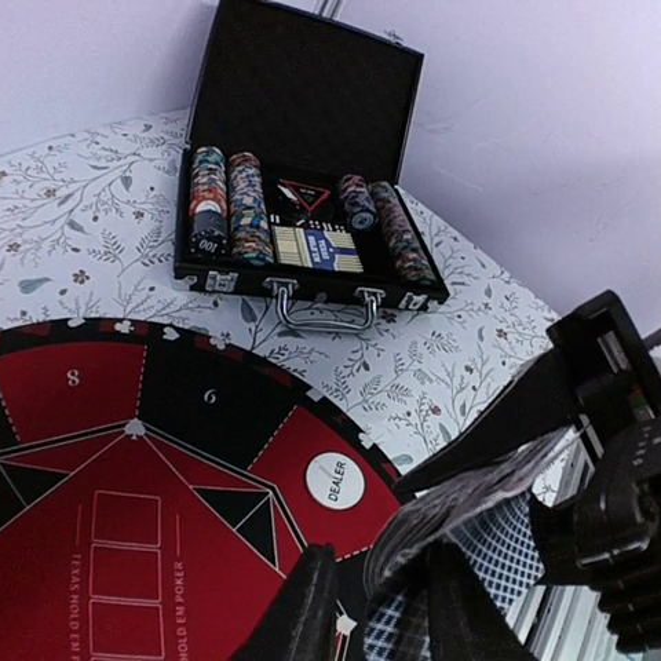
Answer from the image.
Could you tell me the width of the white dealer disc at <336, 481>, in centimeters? 5 cm.
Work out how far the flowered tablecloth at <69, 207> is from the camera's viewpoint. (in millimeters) 400 mm.
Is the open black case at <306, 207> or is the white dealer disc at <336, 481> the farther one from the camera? The open black case.
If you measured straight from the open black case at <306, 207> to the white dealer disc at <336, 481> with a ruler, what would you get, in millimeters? 321 mm.
